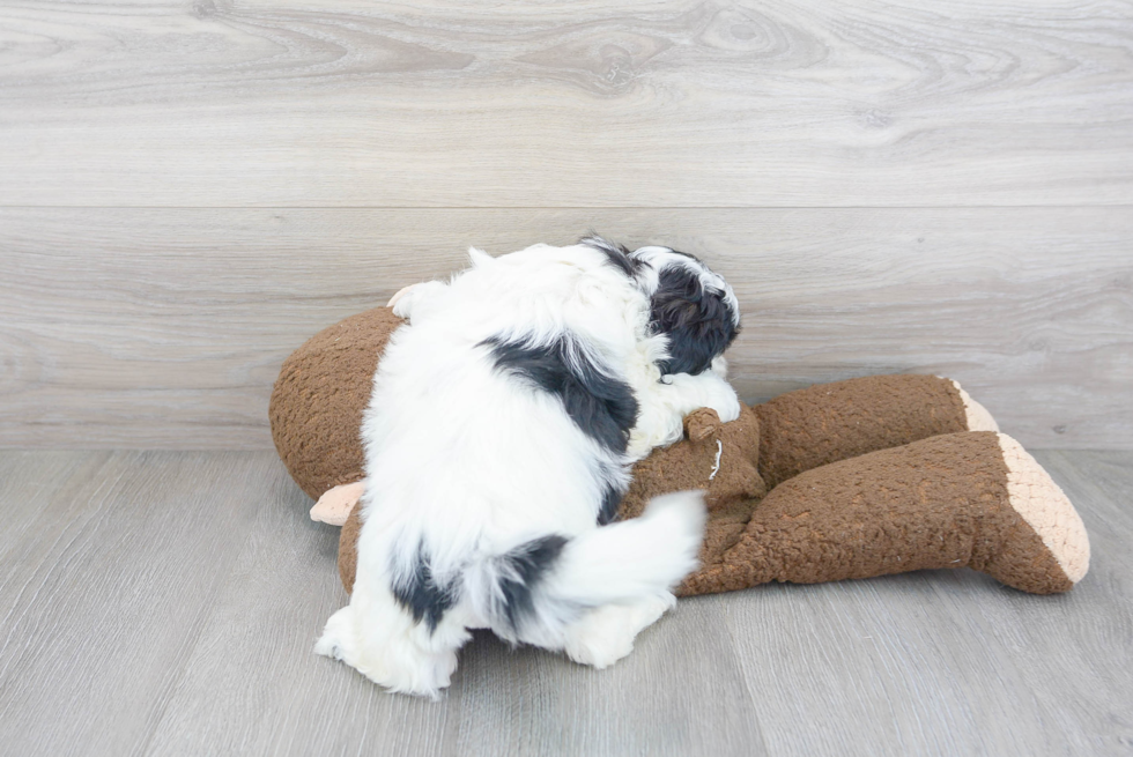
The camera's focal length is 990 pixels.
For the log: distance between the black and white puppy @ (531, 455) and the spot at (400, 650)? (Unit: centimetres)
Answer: 14.2 centimeters
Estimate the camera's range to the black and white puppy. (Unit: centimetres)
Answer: 58.9 centimeters
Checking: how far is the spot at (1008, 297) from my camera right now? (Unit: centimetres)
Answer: 85.8 centimeters
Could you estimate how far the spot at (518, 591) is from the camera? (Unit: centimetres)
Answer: 54.9 centimeters
